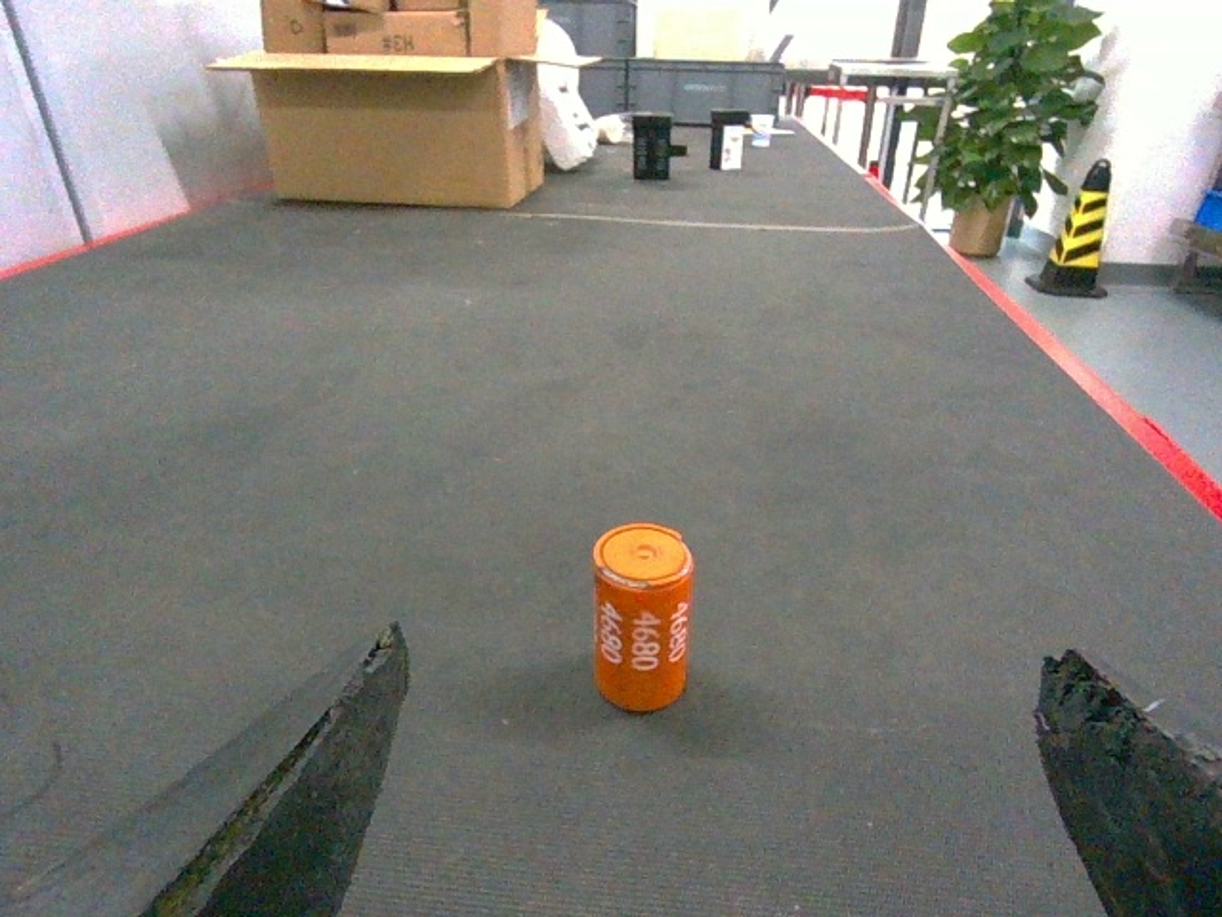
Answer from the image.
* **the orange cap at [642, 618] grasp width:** 4 cm
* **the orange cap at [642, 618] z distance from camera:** 34 cm
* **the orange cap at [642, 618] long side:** 9 cm
